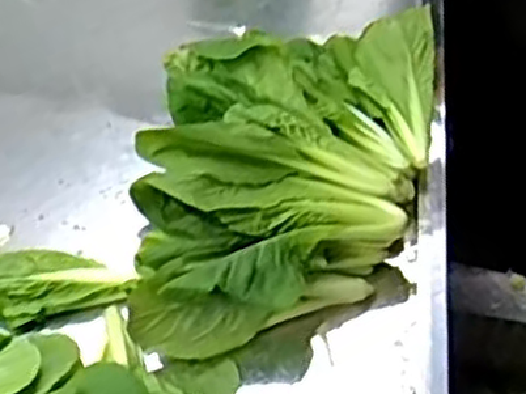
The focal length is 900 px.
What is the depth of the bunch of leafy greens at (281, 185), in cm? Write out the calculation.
Edge pixels: (228, 35), (228, 357)
Actual span ≈ 21.3 cm
Span in pixels = 357 - 35 = 322 px
Distance = focal length · actual span / span in pixels = 900 · 21.3 / 322 = 59.5 cm
